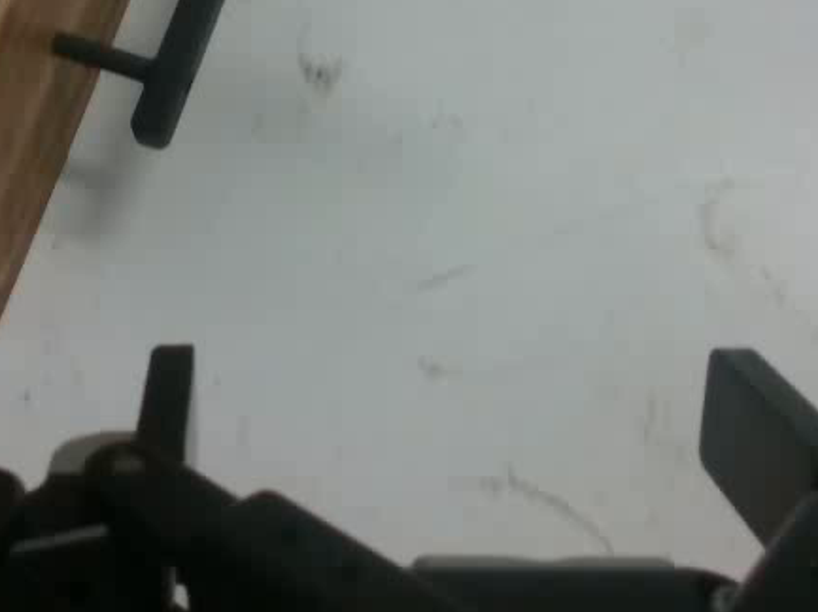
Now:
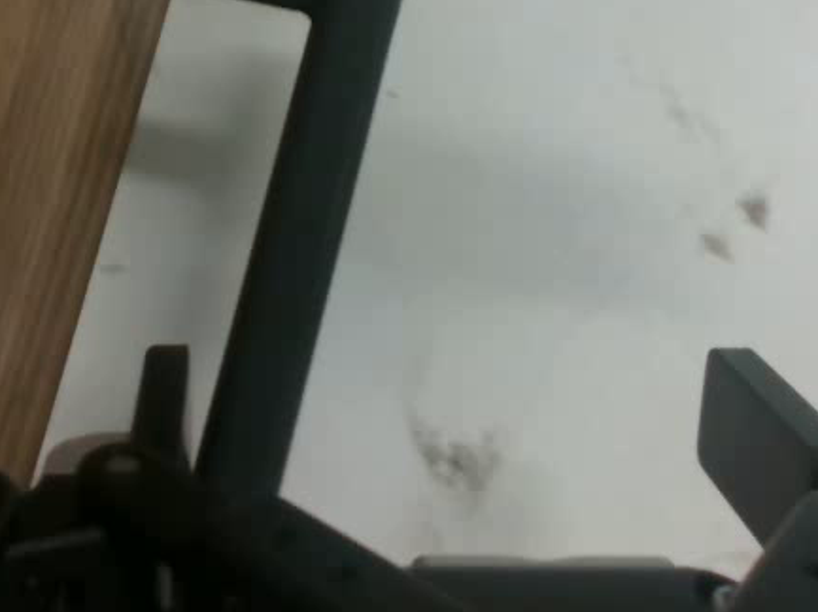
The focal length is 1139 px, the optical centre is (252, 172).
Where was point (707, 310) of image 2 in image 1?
[446, 10]
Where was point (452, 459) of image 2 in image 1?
[315, 72]
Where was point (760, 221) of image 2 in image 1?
out of view
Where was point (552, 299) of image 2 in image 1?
[372, 2]
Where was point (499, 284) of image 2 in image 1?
out of view
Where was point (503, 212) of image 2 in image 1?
out of view
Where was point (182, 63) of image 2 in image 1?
out of view
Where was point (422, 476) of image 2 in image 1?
[300, 80]
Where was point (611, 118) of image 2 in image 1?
out of view
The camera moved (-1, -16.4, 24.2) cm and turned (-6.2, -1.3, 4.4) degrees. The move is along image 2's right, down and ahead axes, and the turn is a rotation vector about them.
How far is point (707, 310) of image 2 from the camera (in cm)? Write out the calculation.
Same point in image 1: (446, 10)
Lens distortion: small
With the camera's turn undone = (446, 10) rotated by (6.2, 1.3, -4.4) degrees = (459, -135)
Disparity in y = -135 − 310 = -445 px
Pixels from centre = -135 − 172 = -307 px
Depth = (focal length × move down − pixels from centre × move ahead) / disparity = (1139 × (-16.4) − (-307) × 24.2) / (-445) = (-18679.6 − (-7429.4)) / (-445) = -11250.2 / (-445) = 25.3 cm
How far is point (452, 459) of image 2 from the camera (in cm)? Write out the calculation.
Same point in image 1: (315, 72)
Lens distortion: small
With the camera's turn undone = (315, 72) rotated by (6.2, 1.3, -4.4) degrees = (329, -60)
Disparity in y = -60 − 459 = -519 px
Pixels from centre = -60 − 172 = -232 px
Depth = (focal length × move down − pixels from centre × move ahead) / disparity = (1139 × (-16.4) − (-232) × 24.2) / (-519) = (-18679.6 − (-5614.4)) / (-519) = -13065.2 / (-519) = 25.2 cm
